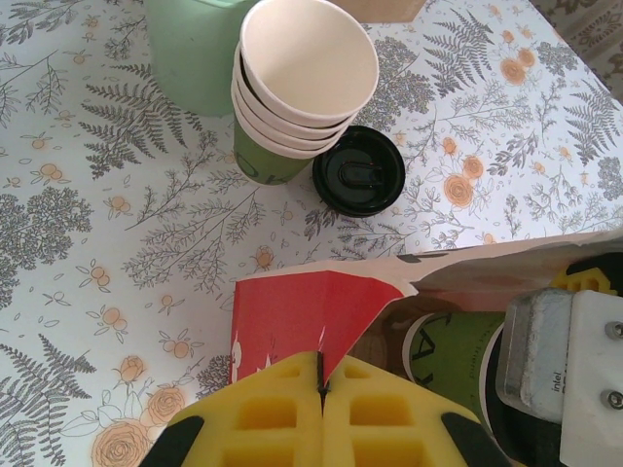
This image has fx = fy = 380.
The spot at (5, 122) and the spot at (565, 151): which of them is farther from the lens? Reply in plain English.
The spot at (565, 151) is more distant.
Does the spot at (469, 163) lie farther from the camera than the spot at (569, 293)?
Yes.
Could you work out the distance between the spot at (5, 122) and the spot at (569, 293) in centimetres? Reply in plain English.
40.6 centimeters
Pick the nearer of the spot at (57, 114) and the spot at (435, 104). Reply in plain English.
It looks like the spot at (57, 114) is nearer.
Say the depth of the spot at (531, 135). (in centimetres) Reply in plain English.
About 49.8 centimeters.
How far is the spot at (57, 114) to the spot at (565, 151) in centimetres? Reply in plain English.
59.3 centimeters
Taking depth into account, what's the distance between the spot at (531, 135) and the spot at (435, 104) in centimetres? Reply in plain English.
I'd say 14.7 centimeters.
